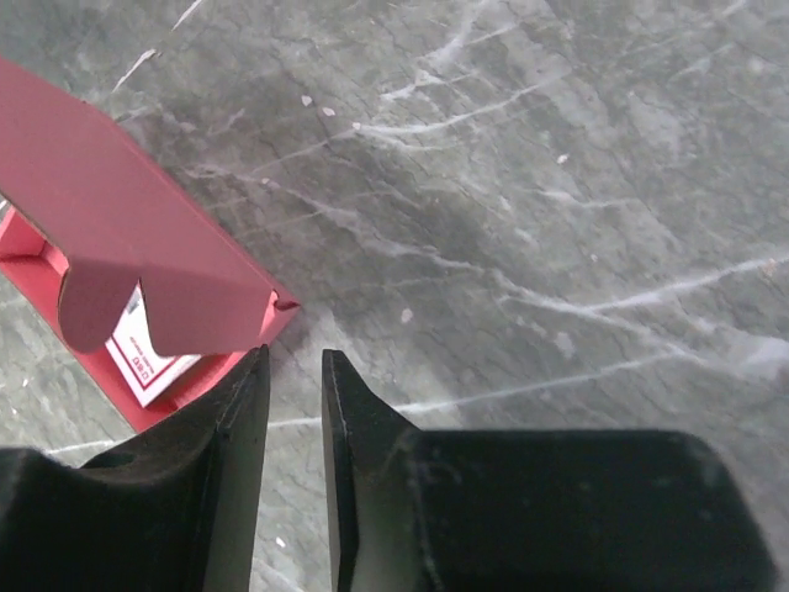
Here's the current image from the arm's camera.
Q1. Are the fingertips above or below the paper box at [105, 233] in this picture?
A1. below

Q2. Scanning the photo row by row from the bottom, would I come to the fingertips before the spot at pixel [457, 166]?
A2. yes

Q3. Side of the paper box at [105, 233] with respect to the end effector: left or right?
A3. left

